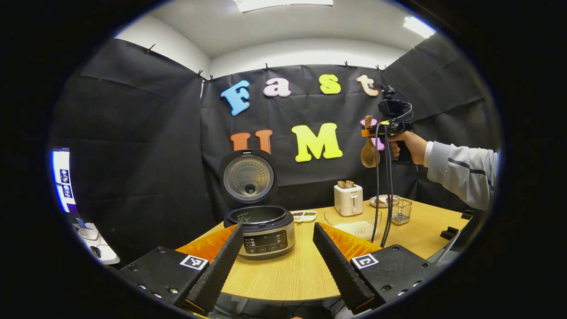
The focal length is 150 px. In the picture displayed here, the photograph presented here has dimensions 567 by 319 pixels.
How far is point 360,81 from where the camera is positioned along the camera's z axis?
102.0 cm

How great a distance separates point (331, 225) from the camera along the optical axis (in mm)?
599

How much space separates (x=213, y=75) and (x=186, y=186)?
1232mm

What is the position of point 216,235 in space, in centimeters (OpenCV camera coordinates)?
(-6.2, 8.1, 11.2)

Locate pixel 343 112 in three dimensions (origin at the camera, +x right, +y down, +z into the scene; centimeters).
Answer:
(46.2, -41.3, 104.1)

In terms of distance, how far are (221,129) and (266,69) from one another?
74.8cm

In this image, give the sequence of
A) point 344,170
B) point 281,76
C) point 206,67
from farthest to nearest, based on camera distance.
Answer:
point 206,67 > point 281,76 > point 344,170

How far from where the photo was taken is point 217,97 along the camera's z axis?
110.4 centimetres

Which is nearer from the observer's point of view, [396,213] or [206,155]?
[396,213]

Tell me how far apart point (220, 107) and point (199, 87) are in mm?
313

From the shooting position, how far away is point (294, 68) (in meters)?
1.103

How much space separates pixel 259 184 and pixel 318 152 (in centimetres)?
57.3

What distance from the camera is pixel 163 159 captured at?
0.702m

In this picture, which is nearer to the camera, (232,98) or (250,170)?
(250,170)

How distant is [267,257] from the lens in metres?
0.367

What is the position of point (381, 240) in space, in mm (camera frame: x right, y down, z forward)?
(339, 316, 358)

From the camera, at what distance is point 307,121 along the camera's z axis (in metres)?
1.063

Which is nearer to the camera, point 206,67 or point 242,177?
point 242,177

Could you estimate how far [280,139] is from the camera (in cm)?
105.1

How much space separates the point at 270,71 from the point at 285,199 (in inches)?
48.34

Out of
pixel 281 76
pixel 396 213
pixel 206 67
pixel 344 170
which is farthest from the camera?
pixel 206 67

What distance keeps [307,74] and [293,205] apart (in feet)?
3.964

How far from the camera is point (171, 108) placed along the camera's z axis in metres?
0.755
